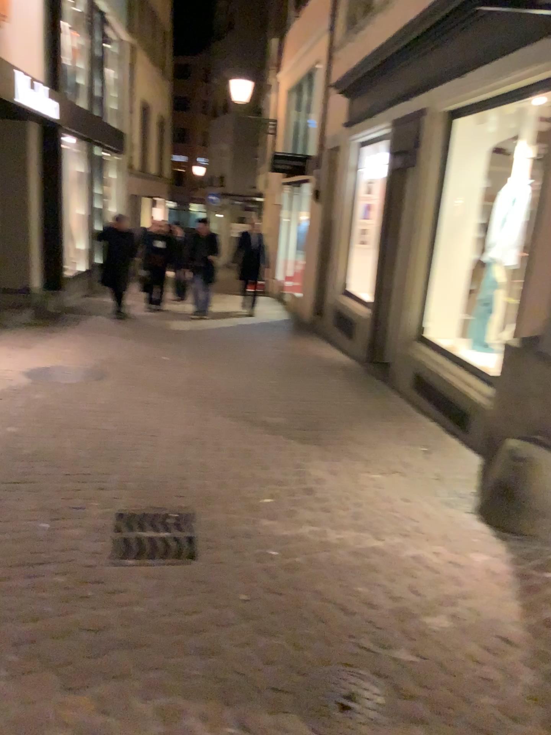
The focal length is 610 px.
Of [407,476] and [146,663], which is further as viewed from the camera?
[407,476]

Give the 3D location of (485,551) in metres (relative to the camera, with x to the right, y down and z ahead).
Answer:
(0.93, 0.84, 2.67)

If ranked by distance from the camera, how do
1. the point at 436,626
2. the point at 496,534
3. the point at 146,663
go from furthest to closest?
the point at 496,534 → the point at 436,626 → the point at 146,663

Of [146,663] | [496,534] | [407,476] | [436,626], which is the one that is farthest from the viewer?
[407,476]

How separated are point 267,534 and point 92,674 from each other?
109 centimetres

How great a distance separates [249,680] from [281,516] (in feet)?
3.72

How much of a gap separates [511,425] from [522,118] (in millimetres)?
1955

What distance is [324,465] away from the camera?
3.67m

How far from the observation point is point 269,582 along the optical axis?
2.39 m

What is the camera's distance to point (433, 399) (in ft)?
15.0

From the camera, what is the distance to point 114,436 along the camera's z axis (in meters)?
3.95

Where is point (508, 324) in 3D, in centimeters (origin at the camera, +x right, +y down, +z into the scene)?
(137, -21, 357)

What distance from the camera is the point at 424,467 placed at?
362 cm

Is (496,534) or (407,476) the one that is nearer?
(496,534)

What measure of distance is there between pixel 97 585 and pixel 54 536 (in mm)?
444

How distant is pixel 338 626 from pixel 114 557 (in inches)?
38.8

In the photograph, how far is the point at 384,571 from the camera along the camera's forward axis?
2.49 m

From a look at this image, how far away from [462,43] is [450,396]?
2.48 metres

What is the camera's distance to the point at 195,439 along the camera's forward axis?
402 cm

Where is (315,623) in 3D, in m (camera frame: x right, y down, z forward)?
(0.15, 0.93, 2.14)

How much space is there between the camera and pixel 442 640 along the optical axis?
2.07 meters

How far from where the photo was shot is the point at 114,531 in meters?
2.75
